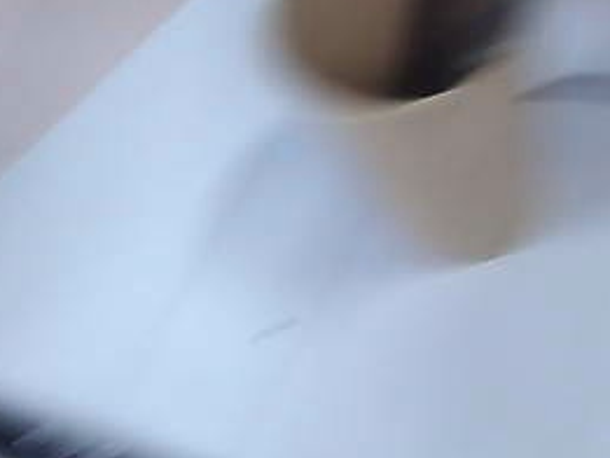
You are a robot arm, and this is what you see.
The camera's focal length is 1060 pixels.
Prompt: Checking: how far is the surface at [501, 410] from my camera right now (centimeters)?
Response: approx. 30.3 centimeters

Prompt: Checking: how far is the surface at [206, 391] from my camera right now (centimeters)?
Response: approx. 33.6 centimeters

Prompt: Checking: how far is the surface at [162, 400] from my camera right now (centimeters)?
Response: approx. 33.9 centimeters

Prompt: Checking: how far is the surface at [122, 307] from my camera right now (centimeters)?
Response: approx. 36.4 centimeters

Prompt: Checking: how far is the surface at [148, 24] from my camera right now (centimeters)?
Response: approx. 44.4 centimeters

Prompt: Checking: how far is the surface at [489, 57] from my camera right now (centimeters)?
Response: approx. 26.6 centimeters

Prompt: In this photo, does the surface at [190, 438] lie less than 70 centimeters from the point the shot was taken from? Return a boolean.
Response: true

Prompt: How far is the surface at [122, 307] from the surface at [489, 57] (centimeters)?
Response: approx. 16.2 centimeters

